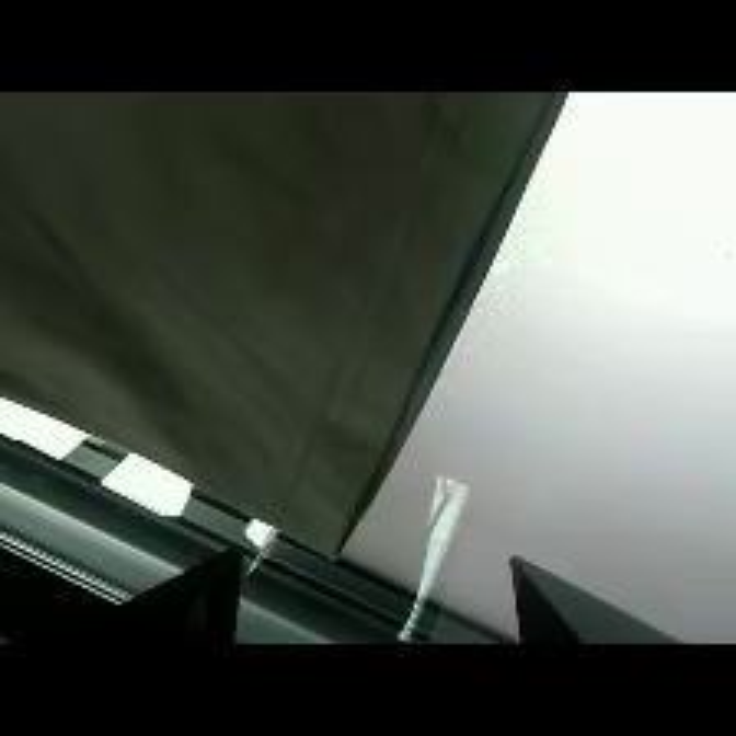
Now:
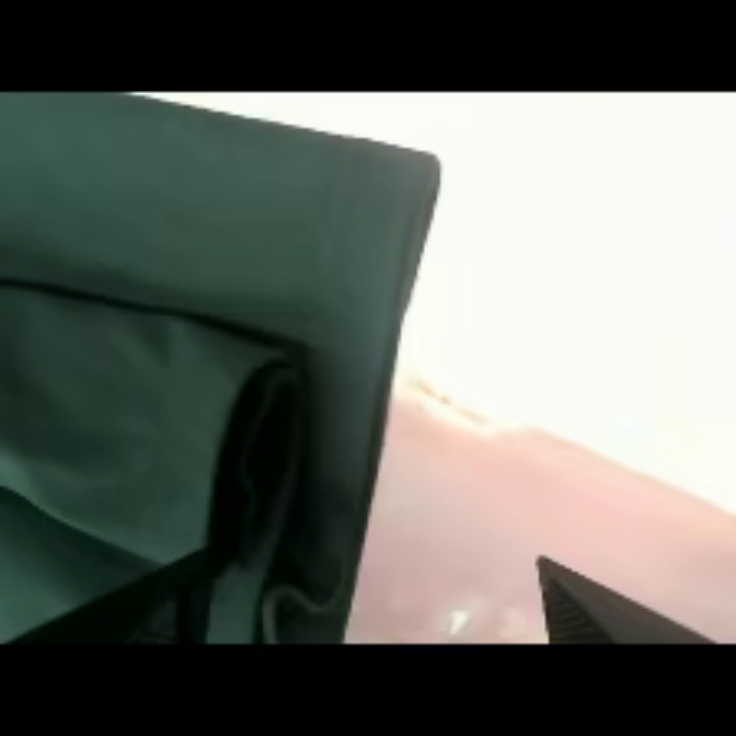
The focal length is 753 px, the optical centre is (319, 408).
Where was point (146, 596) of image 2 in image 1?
on the gripper
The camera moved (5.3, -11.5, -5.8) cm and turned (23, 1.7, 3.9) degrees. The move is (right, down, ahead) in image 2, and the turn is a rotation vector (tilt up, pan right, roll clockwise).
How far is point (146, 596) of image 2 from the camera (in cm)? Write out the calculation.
Same point in image 1: it moves with the camera, so can't triangulate
Estimated depth: about 13.4 cm
